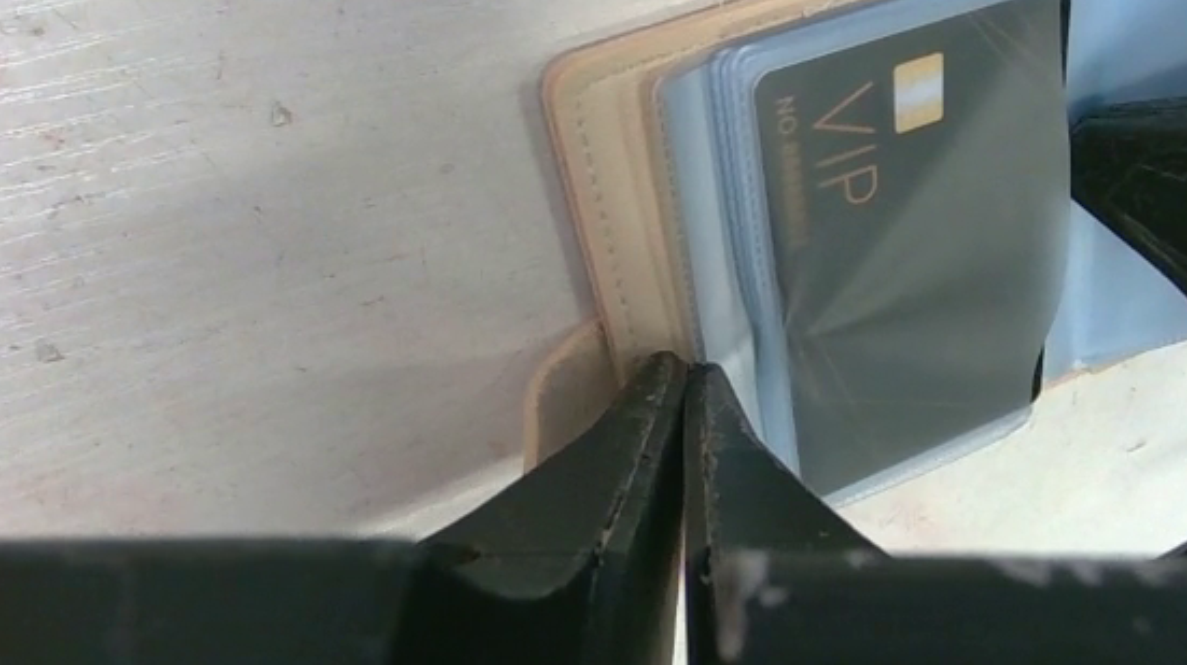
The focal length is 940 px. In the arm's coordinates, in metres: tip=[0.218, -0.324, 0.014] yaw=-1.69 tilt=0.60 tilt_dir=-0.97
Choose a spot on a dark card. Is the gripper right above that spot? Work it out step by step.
Dark card: pixel (912, 125)
Where the gripper would land: (664, 355)
Gap right in the image ≈ 0.039 m
Gap up in the image ≈ 0.037 m
Image right, in the arm's axes = (cos(yaw), sin(yaw)) = (cos(-1.69), sin(-1.69)) = (-0.119, -0.993)
Image up, in the arm's axes = (-sin(yaw), cos(yaw)) = (0.993, -0.119)
Move = gap right × image right + gap up × image up = 0.039 × (-0.119, -0.993) + 0.037 × (0.993, -0.119) = (0.032, -0.043) m
New position = tip + move = (0.218, -0.324) + (0.032, -0.043) = (0.250, -0.367) m
Distance to move = √(0.032² + (-0.043)²) = 0.054 m
Lined up (within 0.02 m)? 0.054 ≥ 0.02, so no
